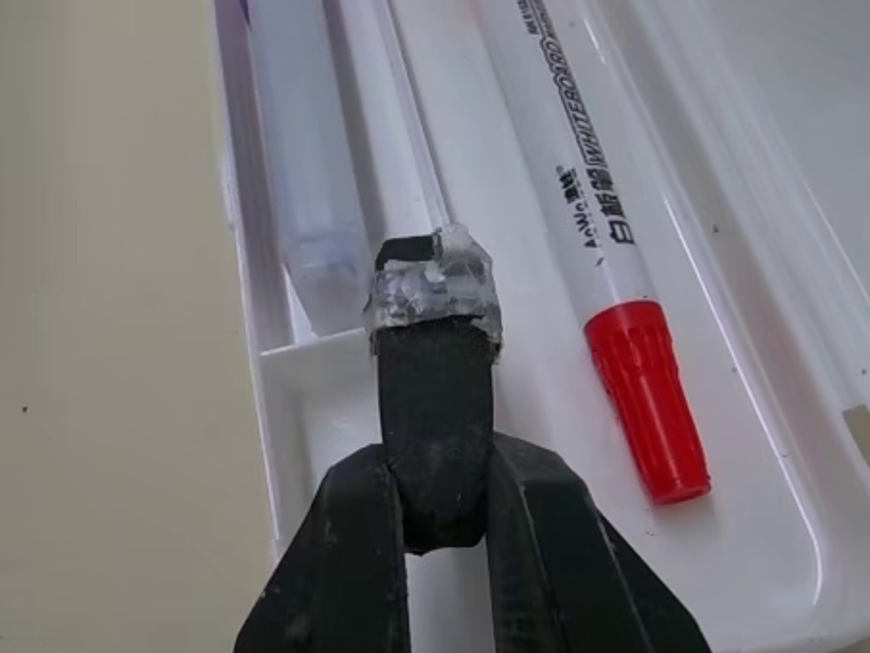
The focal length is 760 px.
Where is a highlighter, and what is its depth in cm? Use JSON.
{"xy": [294, 139], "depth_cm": 14.6}
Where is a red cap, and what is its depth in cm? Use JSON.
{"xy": [646, 398], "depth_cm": 12.4}
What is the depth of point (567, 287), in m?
0.142
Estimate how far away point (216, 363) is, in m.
0.158
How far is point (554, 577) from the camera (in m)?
0.067
